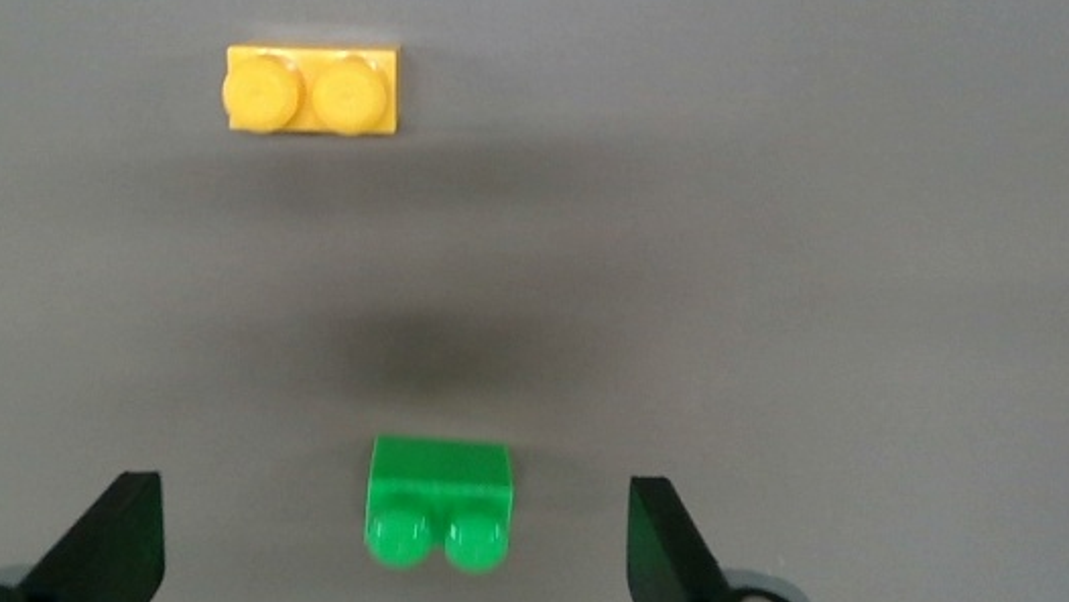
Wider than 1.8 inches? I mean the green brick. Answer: yes
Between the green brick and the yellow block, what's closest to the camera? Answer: Should be the yellow block.
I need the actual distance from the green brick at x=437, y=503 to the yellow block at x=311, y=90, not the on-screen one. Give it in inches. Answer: It's about 7.1 inches.
